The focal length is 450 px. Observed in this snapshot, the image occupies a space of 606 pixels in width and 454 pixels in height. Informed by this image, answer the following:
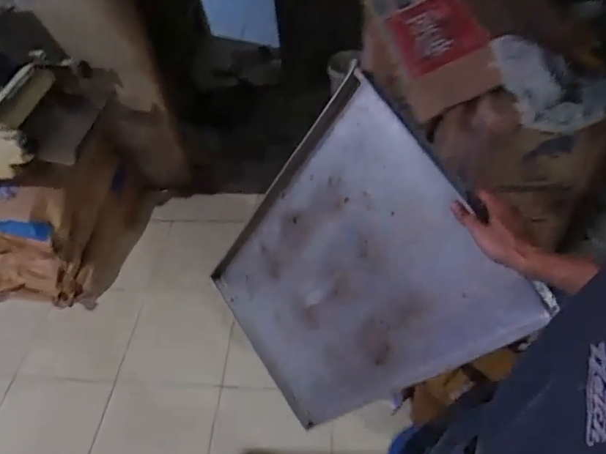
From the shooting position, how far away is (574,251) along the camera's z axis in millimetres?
1025

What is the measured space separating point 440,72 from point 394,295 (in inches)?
21.31

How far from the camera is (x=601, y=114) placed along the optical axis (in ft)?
2.74

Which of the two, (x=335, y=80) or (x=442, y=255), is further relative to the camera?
(x=335, y=80)

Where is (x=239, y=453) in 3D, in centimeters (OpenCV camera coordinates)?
(-19.8, 71.1, 141.8)

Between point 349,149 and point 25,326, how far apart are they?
1.57 m

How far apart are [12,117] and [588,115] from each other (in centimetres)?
160.7

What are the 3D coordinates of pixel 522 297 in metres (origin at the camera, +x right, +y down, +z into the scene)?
(0.296, 0.095, 0.609)

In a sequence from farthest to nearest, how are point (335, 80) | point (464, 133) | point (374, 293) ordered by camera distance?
point (335, 80) > point (464, 133) > point (374, 293)

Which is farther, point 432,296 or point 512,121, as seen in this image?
point 512,121

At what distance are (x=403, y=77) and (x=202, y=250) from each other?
1.37m

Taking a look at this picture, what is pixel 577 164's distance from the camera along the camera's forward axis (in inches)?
35.75

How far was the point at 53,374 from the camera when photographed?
163.9 centimetres

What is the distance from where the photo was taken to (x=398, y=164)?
685 mm

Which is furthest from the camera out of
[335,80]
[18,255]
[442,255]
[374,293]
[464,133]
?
[335,80]

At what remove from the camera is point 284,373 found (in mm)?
1054

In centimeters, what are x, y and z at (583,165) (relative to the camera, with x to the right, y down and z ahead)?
(56.3, -12.4, 90.8)

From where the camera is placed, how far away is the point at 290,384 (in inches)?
41.40

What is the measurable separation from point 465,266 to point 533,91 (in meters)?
0.42

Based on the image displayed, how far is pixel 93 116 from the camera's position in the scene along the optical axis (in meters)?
1.72

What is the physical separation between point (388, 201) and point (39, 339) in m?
1.51

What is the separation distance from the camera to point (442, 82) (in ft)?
3.42

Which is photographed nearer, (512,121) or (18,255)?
(512,121)
